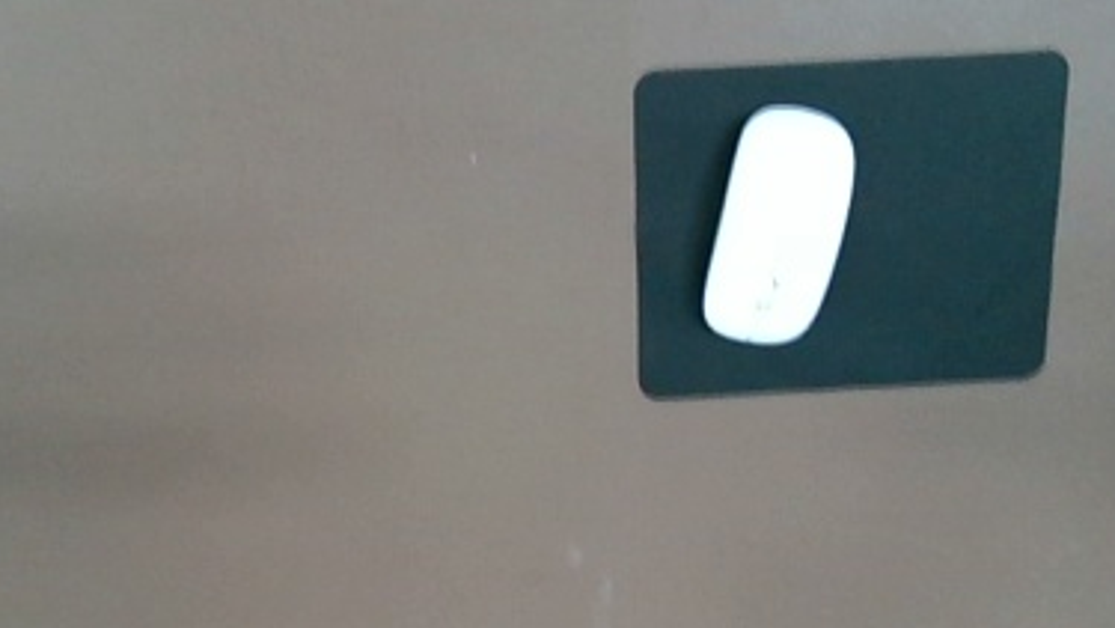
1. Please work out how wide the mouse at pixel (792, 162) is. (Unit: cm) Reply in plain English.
Maybe 6.0cm.
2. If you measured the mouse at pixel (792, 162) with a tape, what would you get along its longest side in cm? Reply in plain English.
About 11.5cm, I think.
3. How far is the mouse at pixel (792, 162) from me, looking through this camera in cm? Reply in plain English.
I'd say 54.4cm.
